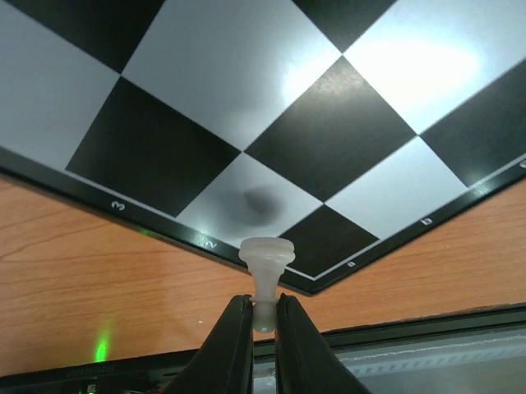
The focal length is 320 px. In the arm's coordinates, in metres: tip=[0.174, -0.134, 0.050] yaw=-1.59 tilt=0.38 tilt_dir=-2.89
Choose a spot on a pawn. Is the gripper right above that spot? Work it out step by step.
Pawn: at (267, 256)
Going straight down, the gripper lands at: (257, 248)
Error right in the image ~ 0.002 m
Error up in the image ~ 0.017 m (measured in the arm's xy plane; from this camera angle, the point appears below the landing spot)
Image right, in the arm's axes = (cos(yaw), sin(yaw)) = (cos(-1.59), sin(-1.59)) = (-0.019, -1.000)
Image up, in the arm's axes = (-sin(yaw), cos(yaw)) = (1.000, -0.019)
Move = error right * image right + error up * image up = 0.002 * (-0.019, -1.000) + 0.017 * (1.000, -0.019) = (0.017, -0.002) m
New position = tip + move = (0.174, -0.134) + (0.017, -0.002) = (0.191, -0.136) m
Length of the move = sqrt(0.017**2 + (-0.002)**2) = 0.017 m
Lined up (within 0.02 m)? 0.017 < 0.02, so yes
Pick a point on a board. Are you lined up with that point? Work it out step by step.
Board: at (337, 127)
Going straight down, the gripper lands at: (257, 248)
Error right in the image ~ 0.020 m
Error up in the image ~ 0.049 m
Image right, in the arm's axes = (cos(yaw), sin(yaw)) = (cos(-1.59), sin(-1.59)) = (-0.019, -1.000)
Image up, in the arm's axes = (-sin(yaw), cos(yaw)) = (1.000, -0.019)
Move = error right * image right + error up * image up = 0.020 * (-0.019, -1.000) + 0.049 * (1.000, -0.019) = (0.049, -0.021) m
New position = tip + move = (0.174, -0.134) + (0.049, -0.021) = (0.223, -0.155) m
Length of the move = sqrt(0.049**2 + (-0.021)**2) = 0.053 m
Lined up (within 0.02 m)? 0.053 >= 0.02, so no
